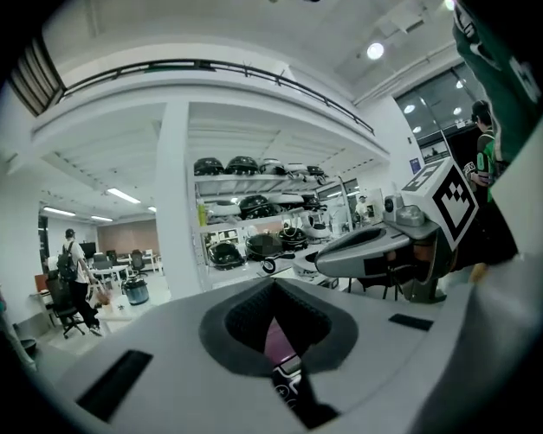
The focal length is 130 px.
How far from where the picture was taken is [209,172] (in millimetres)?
999

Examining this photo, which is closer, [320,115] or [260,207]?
[260,207]

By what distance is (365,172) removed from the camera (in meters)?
4.003

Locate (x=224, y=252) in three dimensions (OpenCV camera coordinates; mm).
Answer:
(-436, 337, 1162)

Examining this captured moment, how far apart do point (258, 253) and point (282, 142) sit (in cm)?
194.7

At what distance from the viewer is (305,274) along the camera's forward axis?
1.532 meters

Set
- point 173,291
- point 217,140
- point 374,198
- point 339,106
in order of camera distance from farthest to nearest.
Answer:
point 374,198 > point 339,106 > point 217,140 > point 173,291

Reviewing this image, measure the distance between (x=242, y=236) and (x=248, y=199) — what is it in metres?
4.268

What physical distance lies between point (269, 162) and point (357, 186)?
4.463m

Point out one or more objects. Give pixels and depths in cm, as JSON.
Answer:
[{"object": "white pillar", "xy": [175, 194], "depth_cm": 78.2}]

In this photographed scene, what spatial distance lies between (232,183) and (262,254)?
75.9 cm

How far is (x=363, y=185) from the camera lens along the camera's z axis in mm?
4072

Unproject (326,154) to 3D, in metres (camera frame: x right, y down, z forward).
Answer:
(1.433, -1.622, 3.029)

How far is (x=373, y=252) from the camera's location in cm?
10.5

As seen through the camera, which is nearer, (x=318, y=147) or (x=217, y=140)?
(x=217, y=140)

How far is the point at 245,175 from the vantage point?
3.754 feet

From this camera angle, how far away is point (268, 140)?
7.199 feet

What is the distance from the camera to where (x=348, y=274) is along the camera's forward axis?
0.121m
